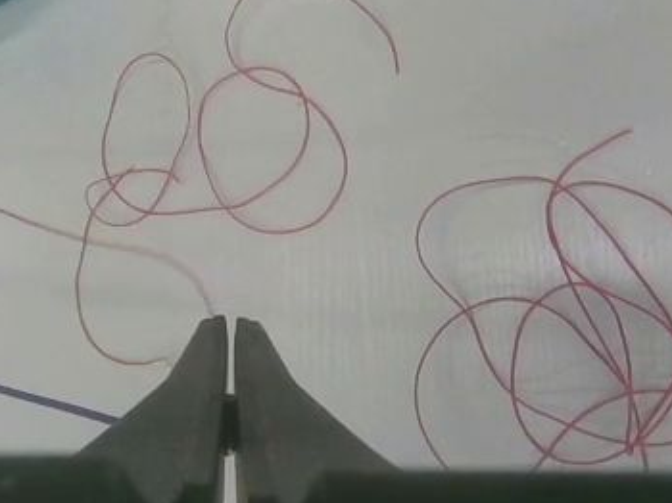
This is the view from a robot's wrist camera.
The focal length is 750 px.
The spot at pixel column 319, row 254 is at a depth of 39.1 cm.
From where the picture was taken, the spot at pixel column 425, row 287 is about 36.7 cm away.
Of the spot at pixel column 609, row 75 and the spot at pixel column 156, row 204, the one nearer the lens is the spot at pixel column 609, row 75.
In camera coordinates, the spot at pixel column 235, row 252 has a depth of 41.3 cm.
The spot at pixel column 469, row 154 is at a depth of 36.5 cm.
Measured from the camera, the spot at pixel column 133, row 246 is 44.2 cm away.
